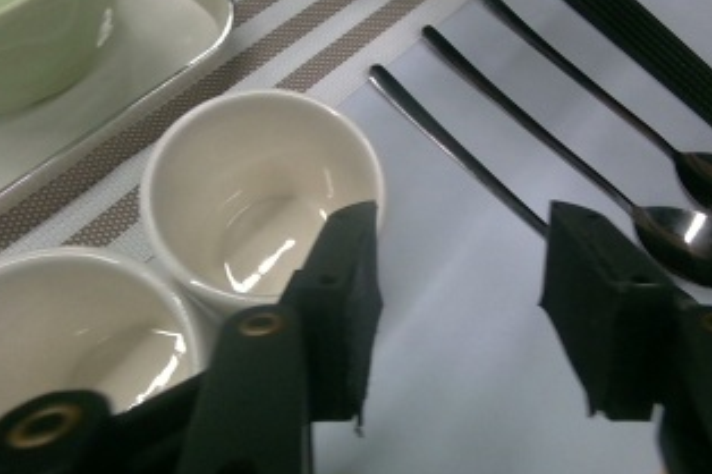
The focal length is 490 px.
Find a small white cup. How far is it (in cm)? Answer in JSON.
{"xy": [264, 159], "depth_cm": 16.5}
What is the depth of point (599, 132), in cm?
24.4
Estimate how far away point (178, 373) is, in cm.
16.1
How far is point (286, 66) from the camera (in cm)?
22.1
